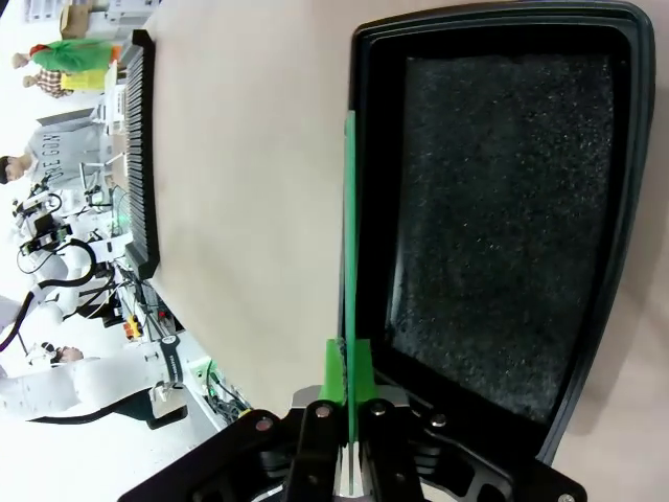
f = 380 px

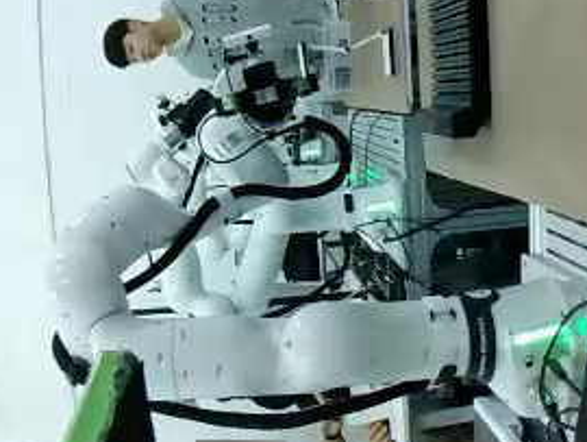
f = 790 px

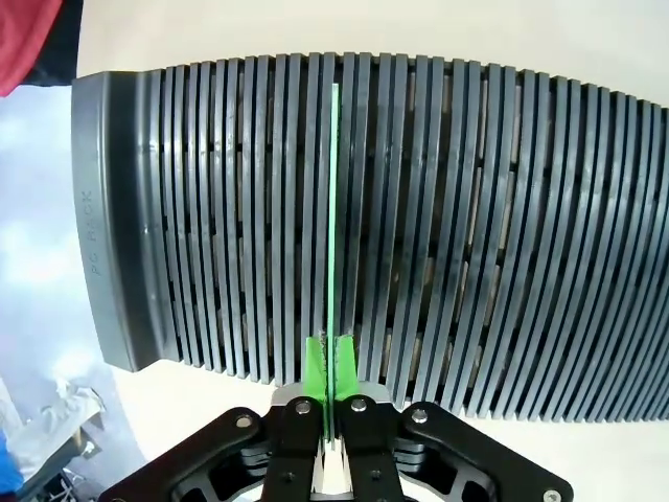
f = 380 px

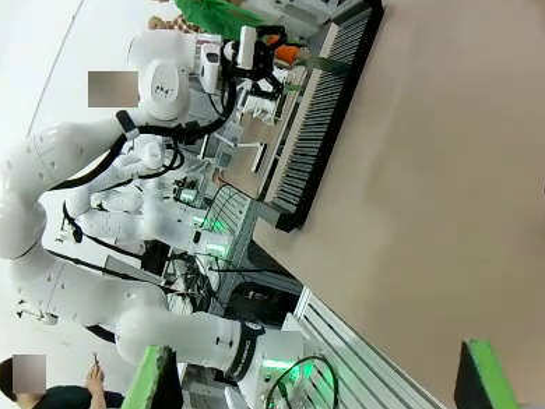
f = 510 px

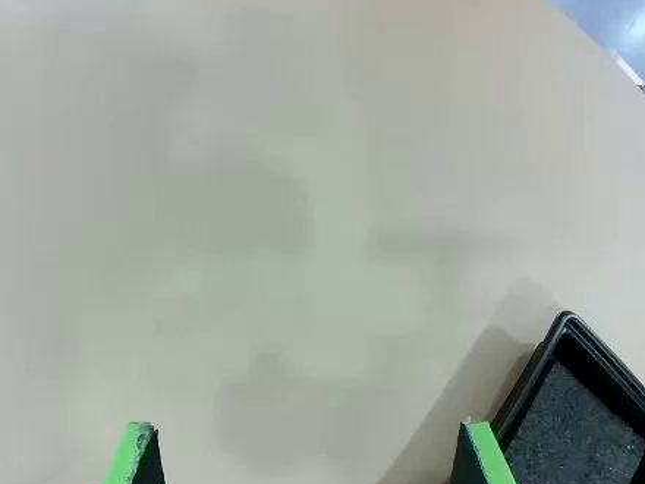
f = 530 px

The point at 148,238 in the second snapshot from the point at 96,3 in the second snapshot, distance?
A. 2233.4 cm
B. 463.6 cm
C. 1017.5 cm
B
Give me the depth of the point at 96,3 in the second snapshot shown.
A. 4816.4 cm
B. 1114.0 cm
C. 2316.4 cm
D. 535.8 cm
D
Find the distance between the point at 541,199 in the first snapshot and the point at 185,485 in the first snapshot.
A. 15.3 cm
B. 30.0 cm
A
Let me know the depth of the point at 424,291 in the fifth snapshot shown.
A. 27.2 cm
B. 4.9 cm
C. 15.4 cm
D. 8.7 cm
A
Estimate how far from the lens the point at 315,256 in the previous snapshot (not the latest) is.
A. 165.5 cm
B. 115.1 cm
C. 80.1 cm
C
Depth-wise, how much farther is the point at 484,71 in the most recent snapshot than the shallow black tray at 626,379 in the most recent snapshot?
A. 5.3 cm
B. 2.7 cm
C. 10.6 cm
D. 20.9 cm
A
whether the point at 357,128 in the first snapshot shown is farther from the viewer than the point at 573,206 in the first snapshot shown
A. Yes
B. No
A
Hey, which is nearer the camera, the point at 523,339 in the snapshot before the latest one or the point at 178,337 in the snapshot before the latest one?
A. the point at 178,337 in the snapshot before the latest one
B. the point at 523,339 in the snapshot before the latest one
B
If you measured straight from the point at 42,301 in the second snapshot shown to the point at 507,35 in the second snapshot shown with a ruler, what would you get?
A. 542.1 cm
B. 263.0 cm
A
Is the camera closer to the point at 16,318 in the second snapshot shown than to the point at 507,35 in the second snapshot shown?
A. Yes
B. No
B
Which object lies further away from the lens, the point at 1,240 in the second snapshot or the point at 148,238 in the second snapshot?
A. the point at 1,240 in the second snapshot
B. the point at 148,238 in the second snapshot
A
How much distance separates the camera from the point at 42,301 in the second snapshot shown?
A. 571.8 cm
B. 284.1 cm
A
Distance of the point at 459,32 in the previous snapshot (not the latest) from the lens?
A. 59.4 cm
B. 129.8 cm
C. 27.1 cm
A
